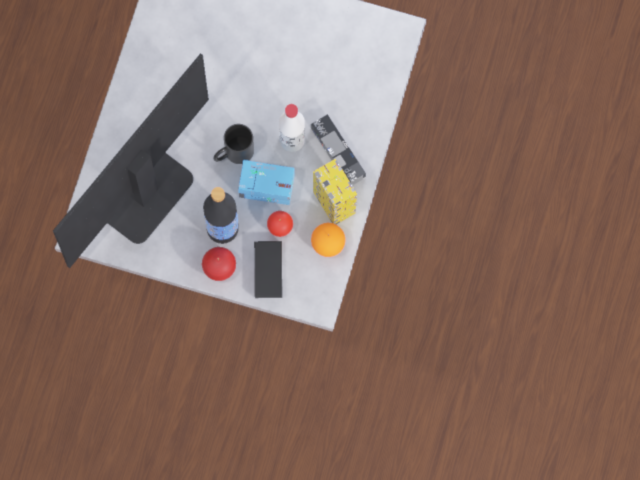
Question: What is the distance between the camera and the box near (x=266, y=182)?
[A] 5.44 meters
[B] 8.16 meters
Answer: [A]

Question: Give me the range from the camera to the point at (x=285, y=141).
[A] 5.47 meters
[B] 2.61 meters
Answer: [A]

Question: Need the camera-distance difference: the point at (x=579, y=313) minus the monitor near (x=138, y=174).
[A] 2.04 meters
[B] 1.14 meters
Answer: [B]

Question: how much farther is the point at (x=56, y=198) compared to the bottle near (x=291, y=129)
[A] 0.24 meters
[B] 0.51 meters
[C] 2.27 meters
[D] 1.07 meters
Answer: [D]

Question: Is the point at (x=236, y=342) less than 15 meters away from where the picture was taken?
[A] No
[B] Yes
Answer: [B]

